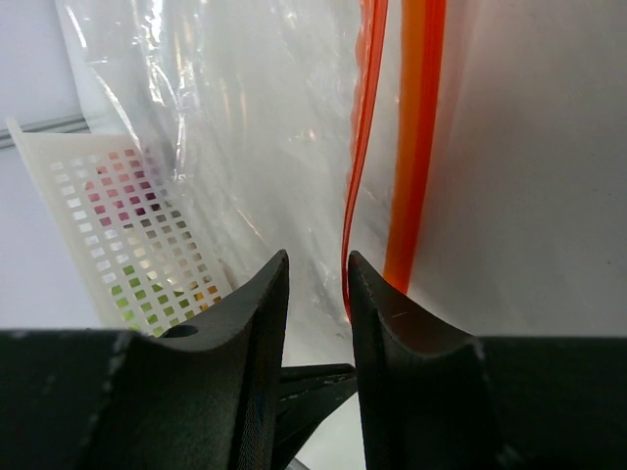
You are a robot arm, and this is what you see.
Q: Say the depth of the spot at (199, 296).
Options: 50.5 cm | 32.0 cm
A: 32.0 cm
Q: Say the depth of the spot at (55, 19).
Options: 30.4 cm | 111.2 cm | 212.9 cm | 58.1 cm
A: 58.1 cm
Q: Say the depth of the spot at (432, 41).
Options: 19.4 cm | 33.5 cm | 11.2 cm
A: 11.2 cm
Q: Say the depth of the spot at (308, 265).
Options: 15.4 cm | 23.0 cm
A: 23.0 cm
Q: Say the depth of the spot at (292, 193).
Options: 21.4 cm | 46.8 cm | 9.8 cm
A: 21.4 cm
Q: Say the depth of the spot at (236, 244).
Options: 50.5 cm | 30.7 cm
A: 30.7 cm
